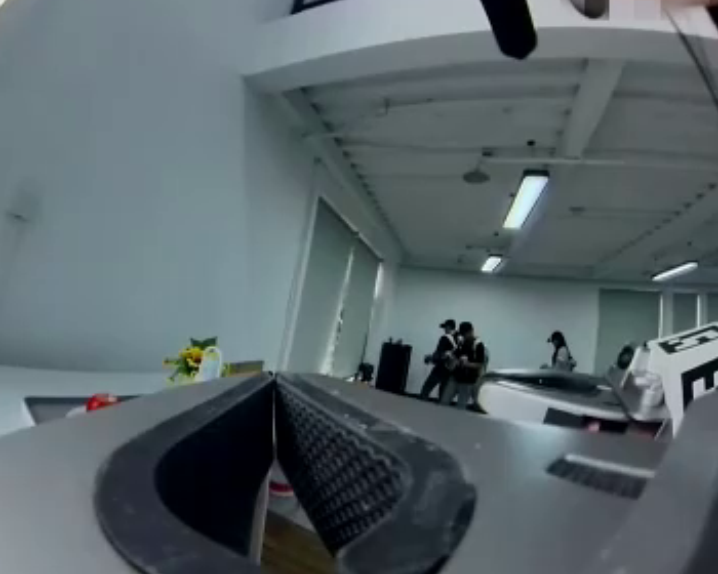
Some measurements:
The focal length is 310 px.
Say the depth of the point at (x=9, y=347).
1.9 feet

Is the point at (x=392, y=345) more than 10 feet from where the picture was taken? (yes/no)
yes

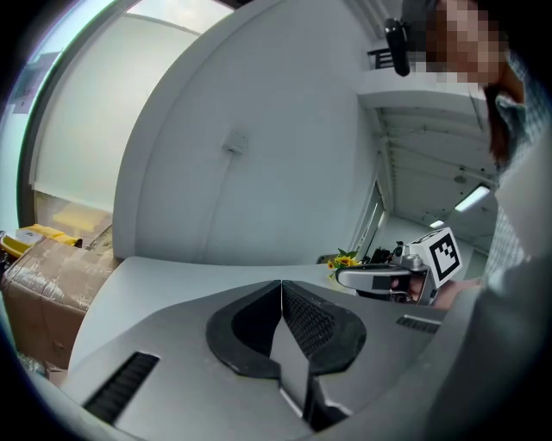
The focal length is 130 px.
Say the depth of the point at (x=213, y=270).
1.5 feet

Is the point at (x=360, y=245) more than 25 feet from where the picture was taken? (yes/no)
no

